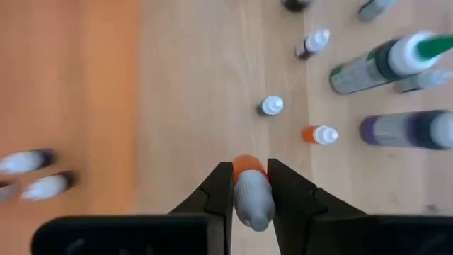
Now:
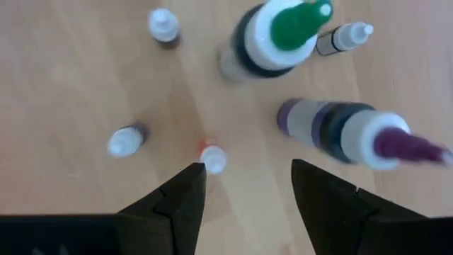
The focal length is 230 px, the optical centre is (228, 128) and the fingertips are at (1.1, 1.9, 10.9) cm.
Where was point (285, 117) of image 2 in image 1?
[370, 126]
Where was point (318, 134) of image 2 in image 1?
[411, 130]
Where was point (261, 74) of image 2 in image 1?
[388, 78]
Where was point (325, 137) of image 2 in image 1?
[420, 131]
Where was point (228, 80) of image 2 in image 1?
[334, 91]
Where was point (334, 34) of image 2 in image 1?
[417, 76]
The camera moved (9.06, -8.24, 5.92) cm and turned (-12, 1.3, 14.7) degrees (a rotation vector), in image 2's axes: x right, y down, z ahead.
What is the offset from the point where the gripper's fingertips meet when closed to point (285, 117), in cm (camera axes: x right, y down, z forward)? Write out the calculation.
In image 1: (370, 126)
Lens distortion: small
Without the rotation = (370, 126) rotated by (12, -1.3, -14.7) degrees = (357, 41)
Shift in y = 41 − 117 = -76 px
Pixels from centre = 41 − 128 = -87 px
Depth = (focal length × move down − pixels from centre × move ahead) / shift = (230 × (-8.24) − (-87) × 5.92) / (-76) = (-1895.2 − (-515.04)) / (-76) = -1380.16 / (-76) = 18.2 cm
Right of the camera = (x − centre x) × depth / focal length = (285 − 228) × 18.2 / 230 = 4.5 cm
Down from the camera = (y − centre y) × depth / focal length = (117 − 128) × 18.2 / 230 = -0.9 cm
Offset = (right, down, depth) − fingertips = (4.5, -0.9, 18.2) − (1.1, 1.9, 10.9) = (3.4, -2.8, 7.3) cm
Is that point where the fingertips would close? no
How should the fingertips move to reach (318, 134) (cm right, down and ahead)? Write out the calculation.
In image 1: (411, 130)
Lens distortion: small
Without the rotation = (411, 130) rotated by (12, -1.3, -14.7) degrees = (398, 35)
Shift in y = 35 − 134 = -99 px
Pixels from centre = 35 − 128 = -93 px
Depth = (focal length × move down − pixels from centre × move ahead) / shift = (230 × (-8.24) − (-93) × 5.92) / (-99) = (-1895.2 − (-550.56)) / (-99) = -1344.64 / (-99) = 13.6 cm
Right of the camera = (x − centre x) × depth / focal length = (318 − 228) × 13.6 / 230 = 5.3 cm
Down from the camera = (y − centre y) × depth / focal length = (134 − 128) × 13.6 / 230 = 0.4 cm
Offset = (right, down, depth) − fingertips = (5.3, 0.4, 13.6) − (1.1, 1.9, 10.9) = (4.2, -1.5, 2.7) cm
Is that point where the fingertips would close? no
